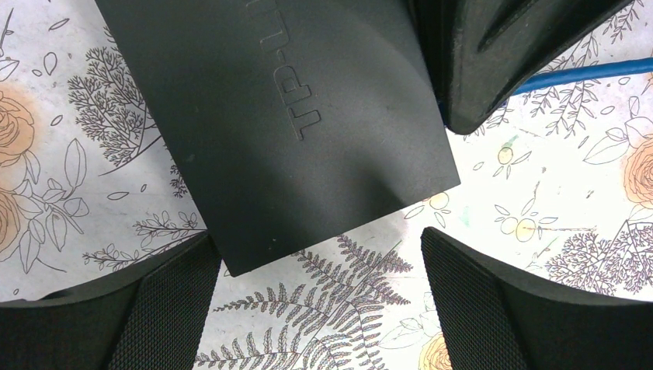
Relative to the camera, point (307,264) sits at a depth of 161 millimeters.
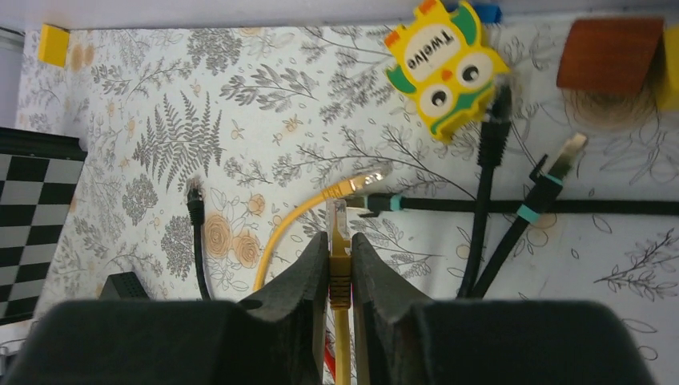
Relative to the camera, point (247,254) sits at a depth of 284 millimeters.
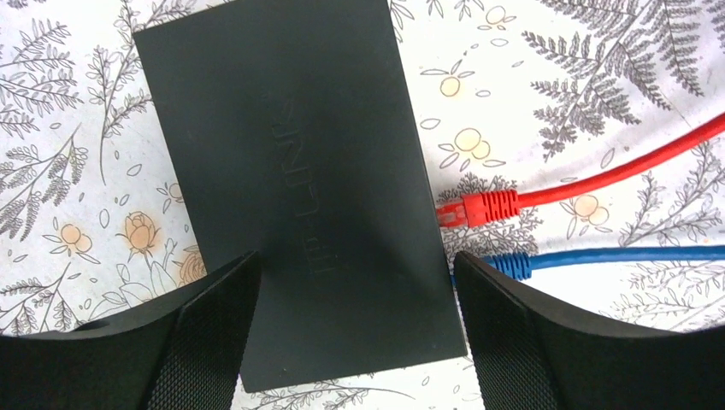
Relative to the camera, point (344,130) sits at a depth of 141 millimeters.
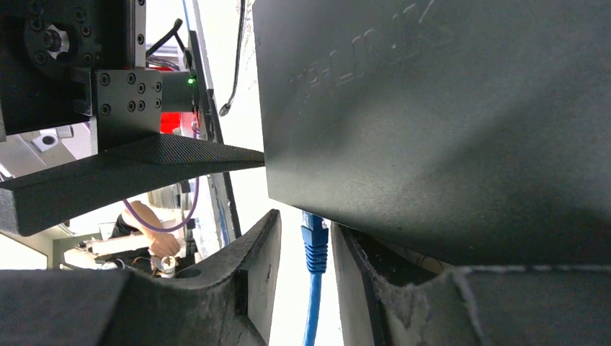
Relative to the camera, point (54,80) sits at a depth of 140 millimeters.
